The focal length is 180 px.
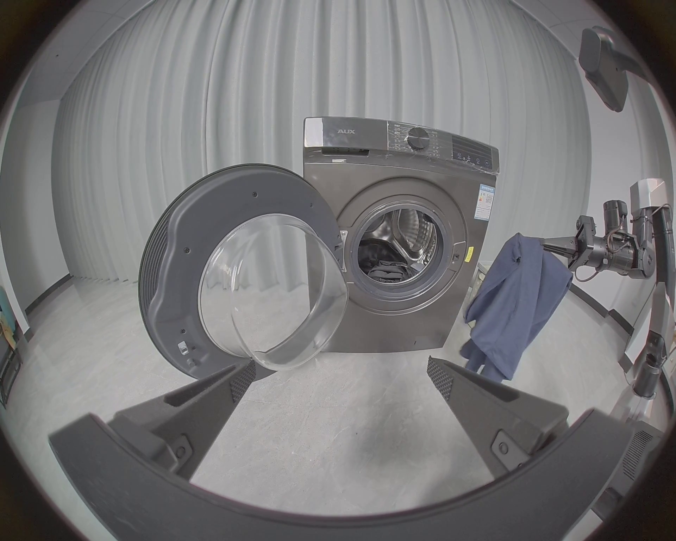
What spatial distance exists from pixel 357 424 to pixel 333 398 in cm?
12.5

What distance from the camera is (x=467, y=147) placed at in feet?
1.29

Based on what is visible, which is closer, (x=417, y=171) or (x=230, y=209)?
(x=230, y=209)

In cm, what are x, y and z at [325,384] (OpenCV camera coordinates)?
(-4.8, 42.9, 62.4)

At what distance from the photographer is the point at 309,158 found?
0.43 m

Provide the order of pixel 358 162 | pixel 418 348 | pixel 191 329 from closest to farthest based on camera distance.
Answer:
pixel 191 329 < pixel 358 162 < pixel 418 348

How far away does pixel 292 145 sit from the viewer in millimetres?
846

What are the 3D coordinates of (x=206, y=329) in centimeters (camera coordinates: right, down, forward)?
(-21.1, 9.4, 24.7)

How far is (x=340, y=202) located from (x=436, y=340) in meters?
0.69

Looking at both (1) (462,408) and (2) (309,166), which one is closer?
(1) (462,408)

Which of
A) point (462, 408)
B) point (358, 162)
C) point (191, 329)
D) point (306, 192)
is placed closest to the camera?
point (462, 408)

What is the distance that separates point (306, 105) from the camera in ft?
2.39

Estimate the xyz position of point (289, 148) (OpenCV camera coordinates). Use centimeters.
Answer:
(-26.2, -65.6, 85.8)

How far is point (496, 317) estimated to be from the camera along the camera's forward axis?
0.28 meters

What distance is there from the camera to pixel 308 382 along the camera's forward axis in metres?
0.63

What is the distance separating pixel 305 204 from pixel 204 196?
7.54 inches

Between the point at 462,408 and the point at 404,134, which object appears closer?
the point at 462,408

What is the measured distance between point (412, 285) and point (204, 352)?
0.63 metres

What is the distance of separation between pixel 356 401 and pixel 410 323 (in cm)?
35.4

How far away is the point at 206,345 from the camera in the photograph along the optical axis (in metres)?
0.25

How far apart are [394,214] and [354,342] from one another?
0.57 m

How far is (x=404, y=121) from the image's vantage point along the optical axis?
804 millimetres

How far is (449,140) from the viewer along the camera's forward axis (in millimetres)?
392
